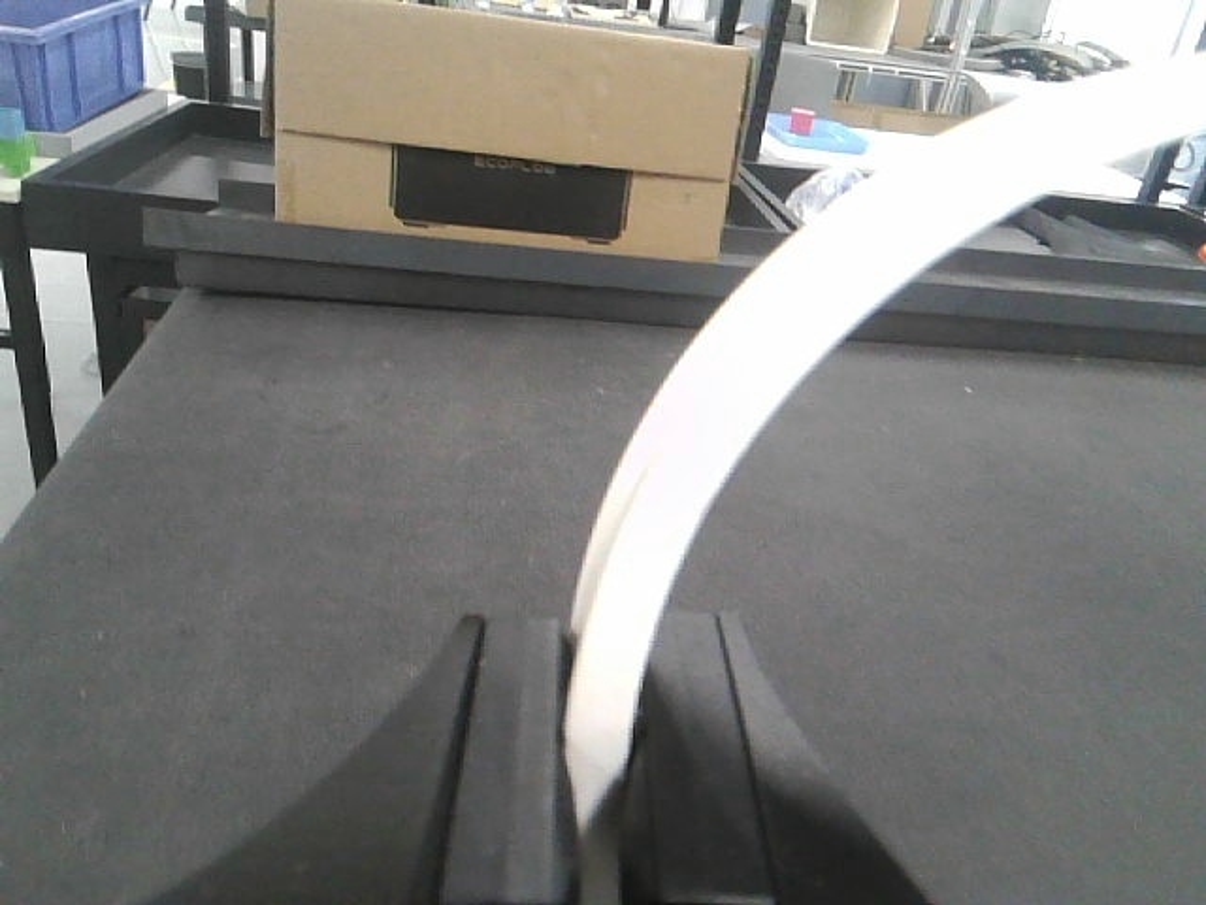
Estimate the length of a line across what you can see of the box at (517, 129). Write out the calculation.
Actual span ≈ 44.8 cm
Endpoints: (273, 104), (736, 152)
Apparent span = sqrt((736 - 273)^2 + (152 - 104)^2) = 465 px
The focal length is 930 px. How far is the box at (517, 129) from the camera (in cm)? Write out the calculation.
Distance from the camera = focal length * actual span / apparent span = 930 * 44.8 / 465 = 89.6 cm
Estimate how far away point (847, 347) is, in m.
1.01
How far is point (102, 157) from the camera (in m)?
1.34
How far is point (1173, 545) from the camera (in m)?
0.74
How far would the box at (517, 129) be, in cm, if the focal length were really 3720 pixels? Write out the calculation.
Distance from the camera = focal length * actual span / apparent span = 3720 * 44.8 / 465 = 358.4 cm
